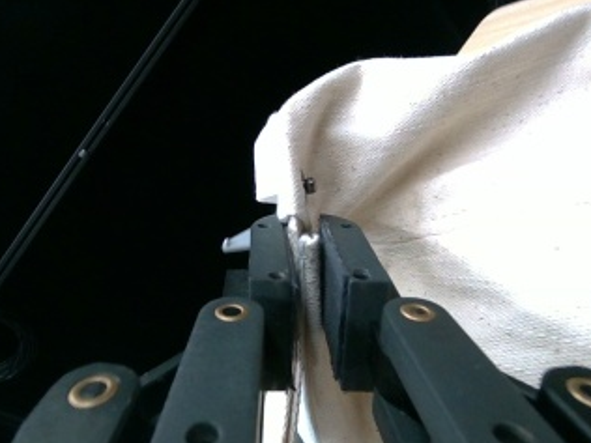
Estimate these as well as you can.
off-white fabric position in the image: column 517, row 202
